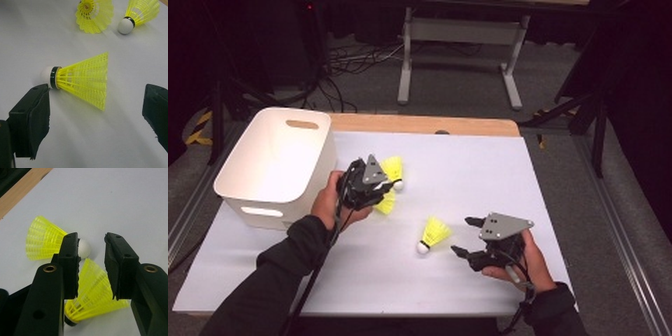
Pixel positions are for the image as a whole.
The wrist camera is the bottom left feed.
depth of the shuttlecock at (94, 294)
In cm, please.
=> The range from the camera to the shuttlecock at (94, 294) is 16.2 cm.
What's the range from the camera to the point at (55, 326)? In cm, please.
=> From the lens, the point at (55, 326) is about 4.7 cm away.
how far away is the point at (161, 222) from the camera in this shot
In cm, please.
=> The image puts the point at (161, 222) at a depth of 21.3 cm.
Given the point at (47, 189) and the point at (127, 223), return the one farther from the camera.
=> Looking at the point at (47, 189) and the point at (127, 223), the one further back is the point at (47, 189).
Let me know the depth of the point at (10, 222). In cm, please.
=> From the viewpoint of this photo, the point at (10, 222) is 29.2 cm away.
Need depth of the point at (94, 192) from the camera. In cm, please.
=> The image puts the point at (94, 192) at a depth of 27.4 cm.
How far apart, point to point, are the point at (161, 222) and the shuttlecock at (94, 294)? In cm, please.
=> The point at (161, 222) and the shuttlecock at (94, 294) are 13.9 cm apart.
